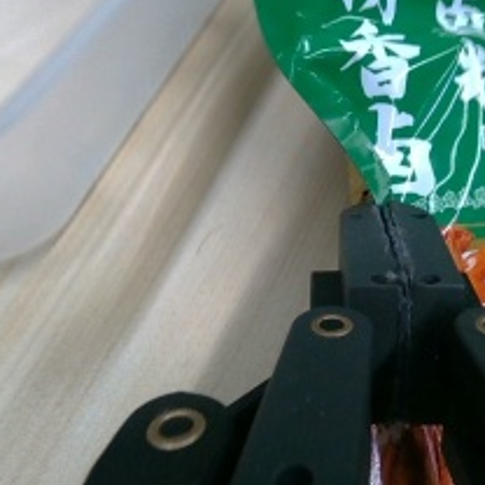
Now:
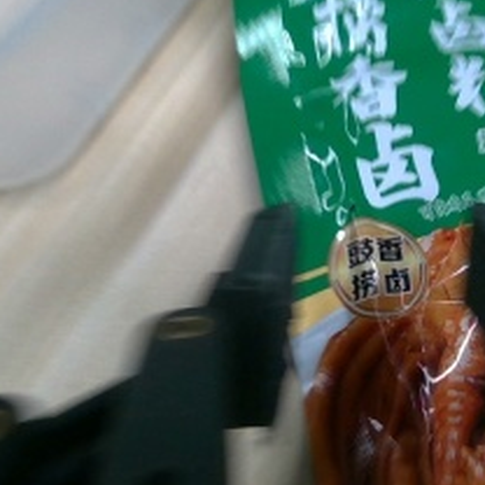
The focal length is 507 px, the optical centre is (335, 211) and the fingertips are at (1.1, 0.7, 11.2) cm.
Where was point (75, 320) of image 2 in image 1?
[78, 408]
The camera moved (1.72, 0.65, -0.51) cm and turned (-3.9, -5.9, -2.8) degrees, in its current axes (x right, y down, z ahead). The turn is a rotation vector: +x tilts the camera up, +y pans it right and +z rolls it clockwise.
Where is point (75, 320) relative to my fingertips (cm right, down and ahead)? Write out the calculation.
In image 1: (78, 408)
Lens distortion: small
Without the rotation = (78, 408) rotated by (3.9, 5.9, 2.8) degrees = (138, 351)
Disparity in x = 138 − 75 = 63 px
Pixels from centre = 138 − 335 = -197 px
Depth = (focal length × move right − pixels from centre × move ahead) / disparity = (507 × 1.72 − (-197) × (-0.51)) / 63 = (872.04 − 100.47) / 63 = 771.57 / 63 = 12.2 cm
Right of the camera = (x − centre x) × depth / focal length = (75 − 335) × 12.2 / 507 = -6.3 cm
Down from the camera = (y − centre y) × depth / focal length = (320 − 211) × 12.2 / 507 = 2.6 cm
Offset = (right, down, depth) − fingertips = (-6.3, 2.6, 12.2) − (1.1, 0.7, 11.2) = (-7.4, 1.9, 1.0) cm
Between the fingers? no
